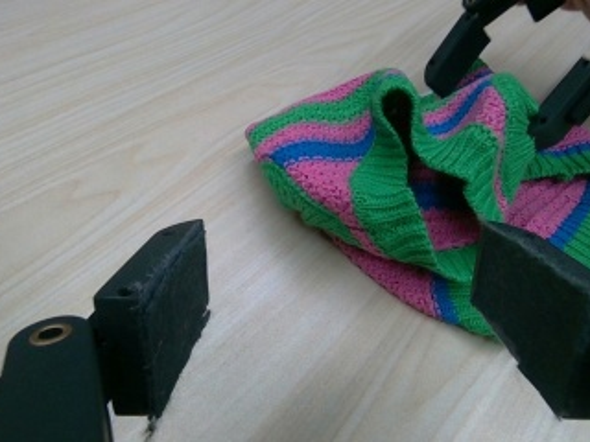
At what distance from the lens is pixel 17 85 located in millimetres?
261

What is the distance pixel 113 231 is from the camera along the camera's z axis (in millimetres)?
191

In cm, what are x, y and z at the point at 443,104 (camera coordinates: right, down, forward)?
(7.5, -5.9, 19.8)

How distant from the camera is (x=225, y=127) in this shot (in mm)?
241

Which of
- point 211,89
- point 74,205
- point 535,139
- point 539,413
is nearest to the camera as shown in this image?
point 539,413

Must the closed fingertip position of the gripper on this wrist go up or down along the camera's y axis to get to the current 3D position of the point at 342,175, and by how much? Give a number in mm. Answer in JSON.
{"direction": "up", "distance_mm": 26}

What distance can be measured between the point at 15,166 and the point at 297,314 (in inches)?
6.74

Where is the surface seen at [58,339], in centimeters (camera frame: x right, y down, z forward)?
(-3.8, 1.9, 6.5)

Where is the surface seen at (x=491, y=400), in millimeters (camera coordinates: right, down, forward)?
(74, 68, 148)

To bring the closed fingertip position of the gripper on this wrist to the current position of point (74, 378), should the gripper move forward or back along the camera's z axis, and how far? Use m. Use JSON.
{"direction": "back", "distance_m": 0.057}

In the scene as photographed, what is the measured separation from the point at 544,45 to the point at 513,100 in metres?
0.208

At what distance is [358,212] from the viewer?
0.156 meters

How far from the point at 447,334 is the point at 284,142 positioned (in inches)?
4.23

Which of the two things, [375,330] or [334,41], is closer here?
[375,330]

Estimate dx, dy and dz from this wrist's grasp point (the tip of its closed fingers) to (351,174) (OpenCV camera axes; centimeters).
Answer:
(1.1, -2.7, 5.3)

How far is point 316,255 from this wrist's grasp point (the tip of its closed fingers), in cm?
7.4

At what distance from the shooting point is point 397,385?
150 millimetres

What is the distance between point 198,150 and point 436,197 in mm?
131

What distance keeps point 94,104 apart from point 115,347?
226 millimetres

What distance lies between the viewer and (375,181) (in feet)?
0.533

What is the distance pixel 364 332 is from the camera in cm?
16.3

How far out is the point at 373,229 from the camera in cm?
15.8

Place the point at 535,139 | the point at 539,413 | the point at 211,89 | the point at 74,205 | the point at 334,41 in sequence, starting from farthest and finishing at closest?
the point at 334,41 > the point at 211,89 > the point at 74,205 > the point at 535,139 > the point at 539,413

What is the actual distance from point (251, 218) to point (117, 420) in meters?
0.101

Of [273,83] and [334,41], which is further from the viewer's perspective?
[334,41]

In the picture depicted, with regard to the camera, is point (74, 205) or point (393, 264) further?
point (74, 205)

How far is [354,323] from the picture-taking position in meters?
0.166
